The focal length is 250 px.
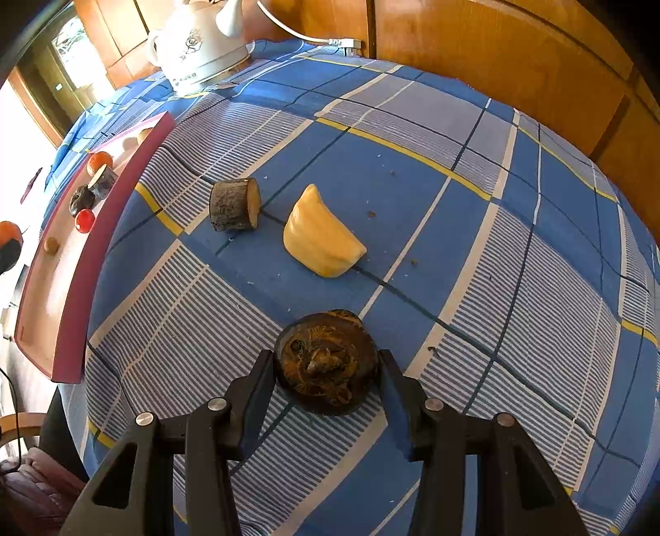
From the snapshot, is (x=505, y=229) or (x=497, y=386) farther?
(x=505, y=229)

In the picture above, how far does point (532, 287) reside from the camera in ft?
0.42

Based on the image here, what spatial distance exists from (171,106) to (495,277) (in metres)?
0.46

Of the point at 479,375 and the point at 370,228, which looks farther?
the point at 370,228

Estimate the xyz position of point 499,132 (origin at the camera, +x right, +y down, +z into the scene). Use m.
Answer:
(0.183, -0.164, 0.181)

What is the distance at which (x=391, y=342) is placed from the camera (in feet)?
0.41

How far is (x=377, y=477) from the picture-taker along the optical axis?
3.88 inches

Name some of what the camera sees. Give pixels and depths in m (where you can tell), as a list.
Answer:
- dark brown round fruit (326, 361): 0.098 m
- yellow wedge (320, 237): 0.125 m
- tray (70, 264)

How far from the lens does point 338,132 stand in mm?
189

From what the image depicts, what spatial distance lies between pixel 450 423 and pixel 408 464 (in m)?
0.06

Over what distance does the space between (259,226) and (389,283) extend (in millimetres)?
90

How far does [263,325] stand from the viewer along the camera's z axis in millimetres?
134

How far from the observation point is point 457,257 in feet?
0.46

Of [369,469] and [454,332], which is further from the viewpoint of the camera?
[454,332]

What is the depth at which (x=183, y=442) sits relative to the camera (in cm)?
6.1

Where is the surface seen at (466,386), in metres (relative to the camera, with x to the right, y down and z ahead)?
(0.075, 0.052, 0.112)

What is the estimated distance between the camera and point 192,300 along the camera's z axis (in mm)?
142

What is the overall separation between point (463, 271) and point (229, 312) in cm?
14.0
